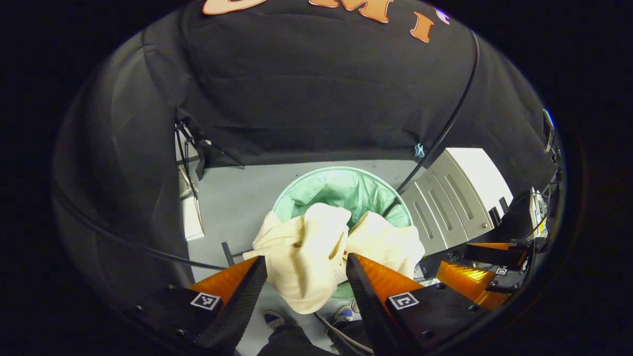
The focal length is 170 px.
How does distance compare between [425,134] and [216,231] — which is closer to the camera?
[216,231]

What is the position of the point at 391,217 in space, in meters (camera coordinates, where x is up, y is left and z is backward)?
(-0.138, -0.237, -0.491)

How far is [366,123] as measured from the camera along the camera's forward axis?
1.046 metres

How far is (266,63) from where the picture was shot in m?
0.601

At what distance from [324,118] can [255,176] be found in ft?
2.082

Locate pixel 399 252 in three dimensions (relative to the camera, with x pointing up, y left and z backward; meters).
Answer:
(-0.223, -0.227, -0.381)

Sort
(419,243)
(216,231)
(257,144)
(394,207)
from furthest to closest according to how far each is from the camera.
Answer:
(257,144) > (216,231) > (394,207) > (419,243)

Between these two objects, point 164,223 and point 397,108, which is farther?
point 397,108

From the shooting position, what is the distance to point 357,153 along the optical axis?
128.9 centimetres

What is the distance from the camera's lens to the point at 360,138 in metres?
1.156

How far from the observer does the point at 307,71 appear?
683 mm

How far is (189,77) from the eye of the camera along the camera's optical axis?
524 millimetres

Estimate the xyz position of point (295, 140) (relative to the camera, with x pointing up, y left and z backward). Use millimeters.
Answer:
(277, 130, -1073)

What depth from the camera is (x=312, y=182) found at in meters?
0.531

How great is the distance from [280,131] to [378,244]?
865mm

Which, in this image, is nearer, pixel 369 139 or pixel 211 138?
pixel 211 138

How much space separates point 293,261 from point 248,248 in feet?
2.104

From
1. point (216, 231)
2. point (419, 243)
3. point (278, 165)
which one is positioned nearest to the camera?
point (419, 243)

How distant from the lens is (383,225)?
17.86 inches

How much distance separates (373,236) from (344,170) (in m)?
0.249

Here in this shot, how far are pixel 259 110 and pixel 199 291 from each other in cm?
94.6

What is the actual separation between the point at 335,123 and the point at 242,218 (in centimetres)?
86.3

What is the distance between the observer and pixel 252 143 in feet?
3.349
